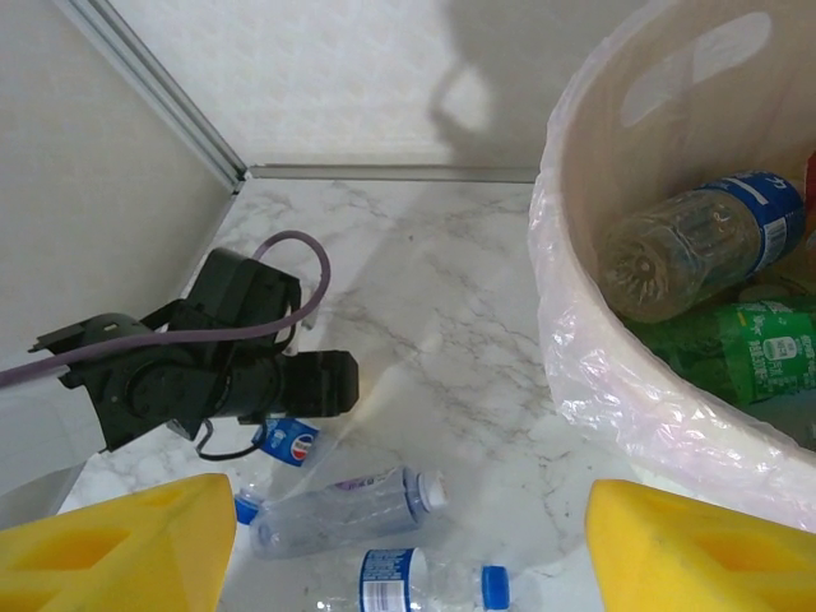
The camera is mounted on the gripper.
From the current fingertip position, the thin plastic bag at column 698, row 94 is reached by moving 16.2 centimetres to the right, 6.5 centimetres up and 23.9 centimetres forward.
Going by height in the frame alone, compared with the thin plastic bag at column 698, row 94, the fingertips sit lower.
